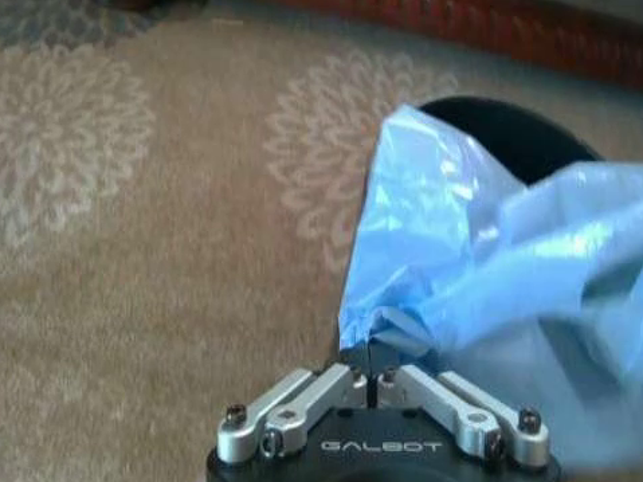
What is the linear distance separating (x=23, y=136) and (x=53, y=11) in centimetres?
26.3

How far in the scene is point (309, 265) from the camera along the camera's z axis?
573 millimetres

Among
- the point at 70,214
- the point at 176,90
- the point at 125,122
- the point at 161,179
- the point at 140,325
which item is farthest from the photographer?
the point at 176,90

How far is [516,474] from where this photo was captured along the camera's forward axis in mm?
118

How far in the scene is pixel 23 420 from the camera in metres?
0.439

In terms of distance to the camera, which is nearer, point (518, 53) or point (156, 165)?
point (156, 165)

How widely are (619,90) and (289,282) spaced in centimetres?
79.6

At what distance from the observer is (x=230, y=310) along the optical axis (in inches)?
20.73

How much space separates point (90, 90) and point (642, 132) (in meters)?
0.999

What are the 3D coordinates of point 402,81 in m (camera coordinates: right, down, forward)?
(0.153, -0.227, 0.811)

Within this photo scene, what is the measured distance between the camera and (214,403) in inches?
18.50

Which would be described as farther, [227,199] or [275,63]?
[275,63]

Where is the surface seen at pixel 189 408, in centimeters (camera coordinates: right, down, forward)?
(-13.4, 12.9, 46.3)

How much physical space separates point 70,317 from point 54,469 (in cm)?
12.4

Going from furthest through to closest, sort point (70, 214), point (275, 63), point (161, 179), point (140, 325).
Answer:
point (275, 63) > point (161, 179) > point (70, 214) > point (140, 325)

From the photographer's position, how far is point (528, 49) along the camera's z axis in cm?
73.5

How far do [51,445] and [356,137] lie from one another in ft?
1.633

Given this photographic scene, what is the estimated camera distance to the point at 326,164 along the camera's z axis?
669 millimetres

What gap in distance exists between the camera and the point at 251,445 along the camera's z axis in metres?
0.130

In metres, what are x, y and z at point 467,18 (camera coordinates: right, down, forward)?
(0.249, -0.284, 0.718)

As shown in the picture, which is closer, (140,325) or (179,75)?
(140,325)

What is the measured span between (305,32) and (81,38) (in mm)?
394

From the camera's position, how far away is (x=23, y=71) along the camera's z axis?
694 millimetres
